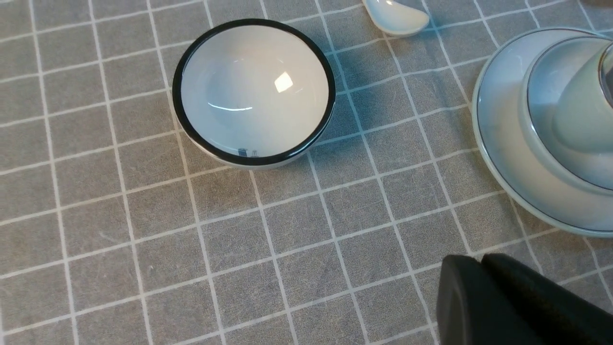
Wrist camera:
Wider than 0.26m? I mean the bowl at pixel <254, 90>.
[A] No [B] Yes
A
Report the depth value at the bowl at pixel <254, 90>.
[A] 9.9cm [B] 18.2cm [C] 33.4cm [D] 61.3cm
C
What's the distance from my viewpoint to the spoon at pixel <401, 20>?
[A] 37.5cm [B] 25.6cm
A
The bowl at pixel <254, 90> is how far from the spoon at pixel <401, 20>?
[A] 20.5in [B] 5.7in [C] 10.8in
B
